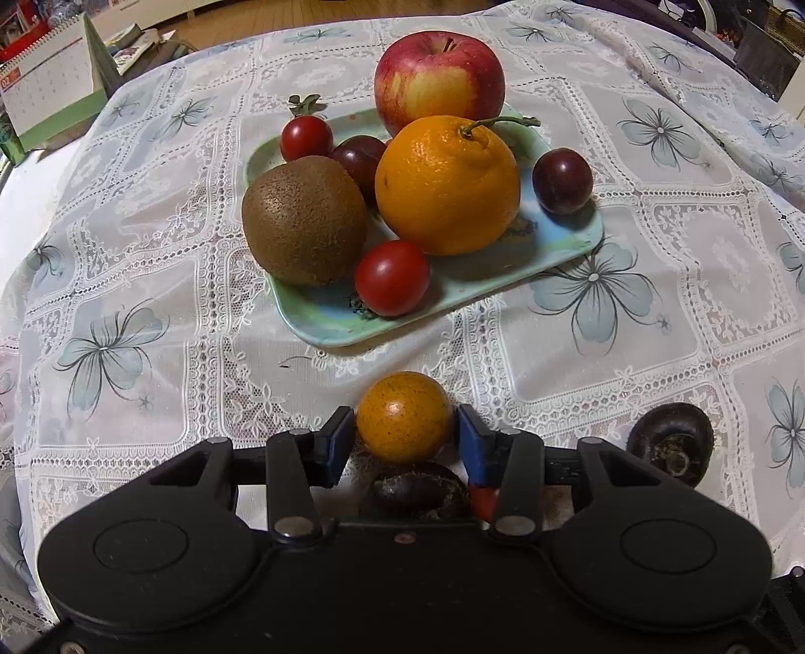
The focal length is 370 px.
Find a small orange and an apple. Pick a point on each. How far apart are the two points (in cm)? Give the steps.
Small orange: at (404, 416), depth ≈ 13.1 cm
Apple: at (438, 81), depth ≈ 15.8 cm
Difference in the image plane ≈ 15.8 cm
Depth difference = 15.8 - 13.1 = 2.7 cm
Total distance = √(difference in the image plane² + depth difference²) = √(15.8² + 2.7²) = 16.0 cm
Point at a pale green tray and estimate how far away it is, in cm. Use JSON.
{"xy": [327, 327], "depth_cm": 17.1}
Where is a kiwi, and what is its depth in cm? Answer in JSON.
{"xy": [305, 219], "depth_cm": 15.1}
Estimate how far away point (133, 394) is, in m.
0.144
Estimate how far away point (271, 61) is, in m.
0.301
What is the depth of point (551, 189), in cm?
19.1
